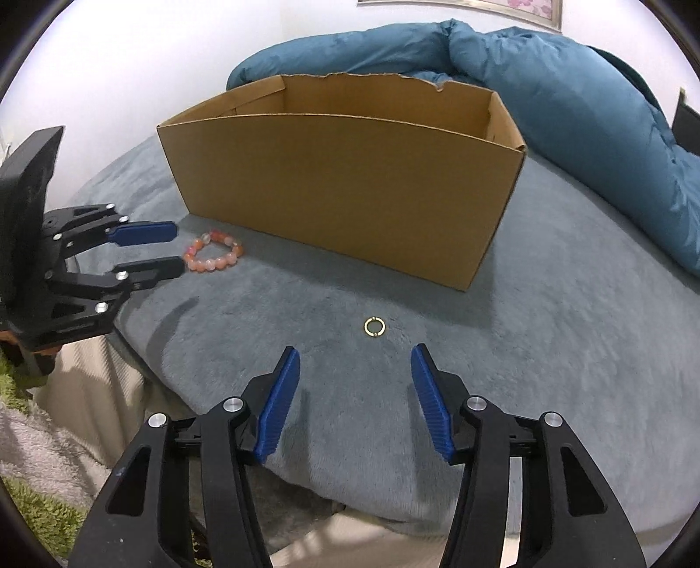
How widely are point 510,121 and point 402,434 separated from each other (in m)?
0.20

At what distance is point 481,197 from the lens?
12.3 cm

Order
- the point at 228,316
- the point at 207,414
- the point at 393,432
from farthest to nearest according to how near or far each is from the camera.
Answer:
1. the point at 228,316
2. the point at 393,432
3. the point at 207,414

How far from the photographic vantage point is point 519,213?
0.815ft

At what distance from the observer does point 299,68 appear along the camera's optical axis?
1.928ft

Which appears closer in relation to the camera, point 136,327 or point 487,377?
point 487,377

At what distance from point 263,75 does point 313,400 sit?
993 mm

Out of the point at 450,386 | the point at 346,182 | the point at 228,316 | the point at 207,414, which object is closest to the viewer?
the point at 207,414

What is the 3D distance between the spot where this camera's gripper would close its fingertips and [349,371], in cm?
2.3

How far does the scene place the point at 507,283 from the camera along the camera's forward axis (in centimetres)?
19.0

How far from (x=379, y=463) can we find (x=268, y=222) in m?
0.19

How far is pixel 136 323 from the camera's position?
167mm

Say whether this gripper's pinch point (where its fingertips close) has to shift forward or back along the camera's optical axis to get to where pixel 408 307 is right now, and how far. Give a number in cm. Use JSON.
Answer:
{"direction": "forward", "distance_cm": 4.8}

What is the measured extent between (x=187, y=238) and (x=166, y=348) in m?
0.12

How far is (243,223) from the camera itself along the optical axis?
0.23 metres

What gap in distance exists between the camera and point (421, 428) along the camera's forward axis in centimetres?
12.7

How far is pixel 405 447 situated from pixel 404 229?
127mm

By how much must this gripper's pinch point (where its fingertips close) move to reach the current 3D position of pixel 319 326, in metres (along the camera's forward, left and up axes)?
(0.039, 0.025, 0.012)

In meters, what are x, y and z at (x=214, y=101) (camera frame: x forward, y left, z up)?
(0.213, 0.159, 0.206)

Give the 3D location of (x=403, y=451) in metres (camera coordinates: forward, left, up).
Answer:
(0.120, -0.024, -0.085)

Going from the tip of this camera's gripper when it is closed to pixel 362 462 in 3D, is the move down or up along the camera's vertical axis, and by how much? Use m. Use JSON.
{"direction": "down", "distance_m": 0.053}

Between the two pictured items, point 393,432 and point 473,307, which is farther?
point 473,307

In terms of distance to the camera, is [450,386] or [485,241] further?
[485,241]

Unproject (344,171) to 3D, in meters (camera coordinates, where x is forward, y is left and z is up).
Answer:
(0.144, 0.008, 0.066)

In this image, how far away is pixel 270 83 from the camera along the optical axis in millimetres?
276

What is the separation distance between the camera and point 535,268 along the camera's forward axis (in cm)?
20.1

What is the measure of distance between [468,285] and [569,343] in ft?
0.32
